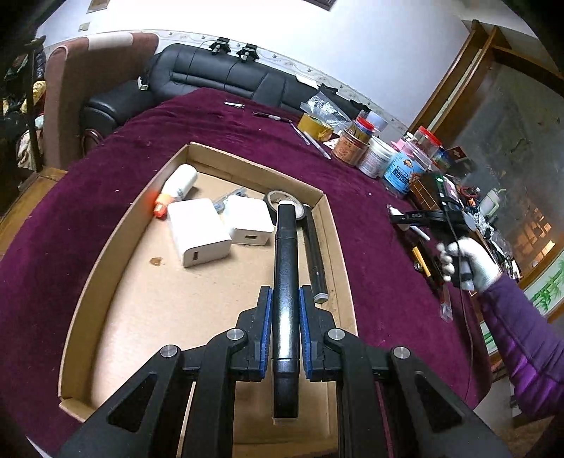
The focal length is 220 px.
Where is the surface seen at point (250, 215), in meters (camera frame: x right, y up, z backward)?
(-0.034, 0.023, -0.221)

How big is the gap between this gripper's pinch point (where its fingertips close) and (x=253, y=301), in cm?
6.5

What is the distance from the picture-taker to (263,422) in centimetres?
11.8

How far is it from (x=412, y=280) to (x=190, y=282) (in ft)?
1.160

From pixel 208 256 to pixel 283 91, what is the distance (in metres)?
1.455

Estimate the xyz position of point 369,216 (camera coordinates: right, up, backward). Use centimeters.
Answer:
(17.2, 4.3, -40.8)

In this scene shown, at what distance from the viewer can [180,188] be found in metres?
0.205

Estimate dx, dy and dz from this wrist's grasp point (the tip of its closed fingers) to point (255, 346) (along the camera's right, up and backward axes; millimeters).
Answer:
(-10, -4, 60)

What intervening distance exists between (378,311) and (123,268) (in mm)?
285

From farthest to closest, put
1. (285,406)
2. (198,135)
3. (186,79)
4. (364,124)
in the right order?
(186,79) > (364,124) > (198,135) > (285,406)

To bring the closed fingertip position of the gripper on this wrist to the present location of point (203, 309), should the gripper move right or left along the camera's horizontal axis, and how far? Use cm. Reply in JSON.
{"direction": "left", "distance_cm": 6.4}

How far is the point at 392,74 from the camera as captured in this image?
126.2 centimetres

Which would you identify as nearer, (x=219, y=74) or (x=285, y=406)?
(x=285, y=406)

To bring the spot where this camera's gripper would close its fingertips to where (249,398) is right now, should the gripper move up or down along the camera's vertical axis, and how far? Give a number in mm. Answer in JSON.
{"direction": "down", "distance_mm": 85}

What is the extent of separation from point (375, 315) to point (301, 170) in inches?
11.47

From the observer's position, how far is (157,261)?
0.545 feet

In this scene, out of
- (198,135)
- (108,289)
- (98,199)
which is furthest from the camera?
(198,135)

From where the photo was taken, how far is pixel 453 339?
11.07 inches

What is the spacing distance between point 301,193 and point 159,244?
0.643 feet

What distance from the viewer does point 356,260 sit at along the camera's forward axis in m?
0.296

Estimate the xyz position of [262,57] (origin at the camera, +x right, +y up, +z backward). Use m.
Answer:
(-0.158, 1.357, -1.194)

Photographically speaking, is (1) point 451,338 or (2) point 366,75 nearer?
(1) point 451,338

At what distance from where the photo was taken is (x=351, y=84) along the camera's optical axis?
54.00 inches

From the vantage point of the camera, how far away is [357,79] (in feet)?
4.376

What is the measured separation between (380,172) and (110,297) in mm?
667

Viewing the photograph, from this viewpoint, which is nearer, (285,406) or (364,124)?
(285,406)

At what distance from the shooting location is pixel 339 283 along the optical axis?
0.209m
